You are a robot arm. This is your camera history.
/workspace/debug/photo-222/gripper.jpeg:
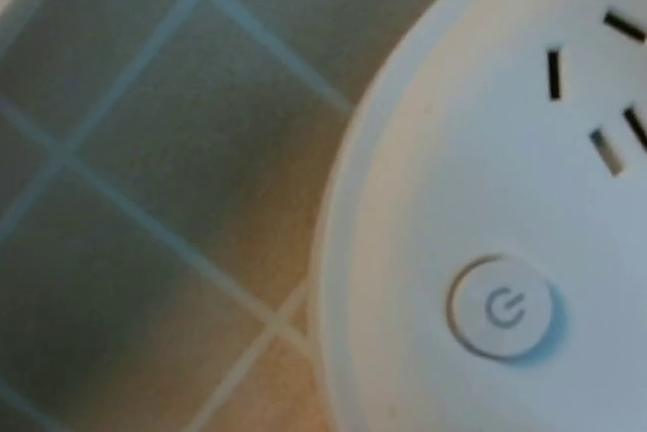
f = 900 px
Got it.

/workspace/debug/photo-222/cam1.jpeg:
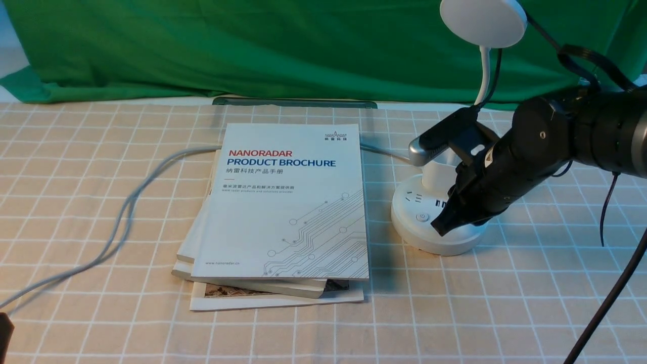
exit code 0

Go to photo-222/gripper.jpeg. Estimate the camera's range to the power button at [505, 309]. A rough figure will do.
Roughly 13 centimetres
